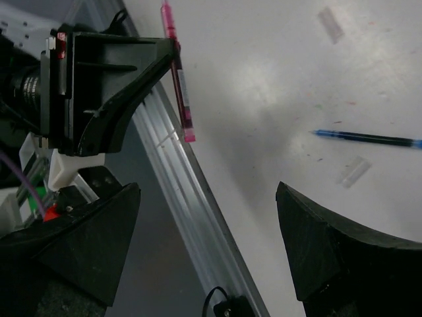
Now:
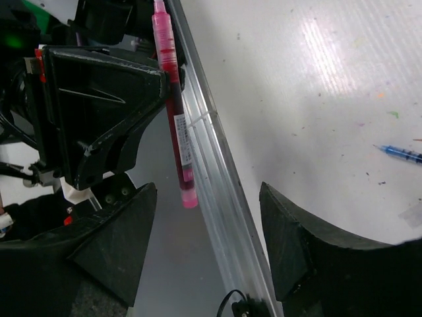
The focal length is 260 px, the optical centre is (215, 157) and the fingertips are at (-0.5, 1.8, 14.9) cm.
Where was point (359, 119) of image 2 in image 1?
[295, 114]
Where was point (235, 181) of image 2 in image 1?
[205, 188]
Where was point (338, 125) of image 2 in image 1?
[281, 121]
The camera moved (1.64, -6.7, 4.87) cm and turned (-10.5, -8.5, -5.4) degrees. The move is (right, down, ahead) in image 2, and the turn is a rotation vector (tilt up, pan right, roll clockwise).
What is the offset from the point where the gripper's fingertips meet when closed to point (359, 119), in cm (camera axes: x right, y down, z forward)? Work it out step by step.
Same point in image 1: (295, 114)
Lens distortion: small
With the camera's turn undone = (295, 114) rotated by (10.5, 8.5, 5.4) degrees = (351, 69)
Shift in y = 69 - 119 = -50 px
Pixels from centre = 69 - 157 = -88 px
Depth = (focal length * move down - pixels from centre * move ahead) / shift = (260 * (-6.7) - (-88) * 4.87) / (-50) = (-1742 - (-428.56)) / (-50) = -1313.44 / (-50) = 26.3 cm
Right of the camera = (x - centre x) * depth / focal length = (359 - 215) * 26.3 / 260 = 14.6 cm
Down from the camera = (y - centre y) * depth / focal length = (119 - 157) * 26.3 / 260 = -3.8 cm
From the fingertips = (right, down, depth) - fingertips = (14.6, -3.8, 26.3) - (-0.5, 1.8, 14.9) = (15.1, -5.6, 11.4) cm
If I closed now, would that point be between the fingertips? no
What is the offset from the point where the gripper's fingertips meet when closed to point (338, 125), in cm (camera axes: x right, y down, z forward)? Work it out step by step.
Same point in image 1: (281, 121)
Lens distortion: small
With the camera's turn undone = (281, 121) rotated by (10.5, 8.5, 5.4) degrees = (334, 76)
Shift in y = 76 - 125 = -49 px
Pixels from centre = 76 - 157 = -81 px
Depth = (focal length * move down - pixels from centre * move ahead) / shift = (260 * (-6.7) - (-81) * 4.87) / (-49) = (-1742 - (-394.47)) / (-49) = -1347.53 / (-49) = 27.5 cm
Right of the camera = (x - centre x) * depth / focal length = (338 - 215) * 27.5 / 260 = 13.0 cm
Down from the camera = (y - centre y) * depth / focal length = (125 - 157) * 27.5 / 260 = -3.4 cm
From the fingertips = (right, down, depth) - fingertips = (13.0, -3.4, 27.5) - (-0.5, 1.8, 14.9) = (13.5, -5.2, 12.6) cm
If I closed now, would that point be between the fingertips? no
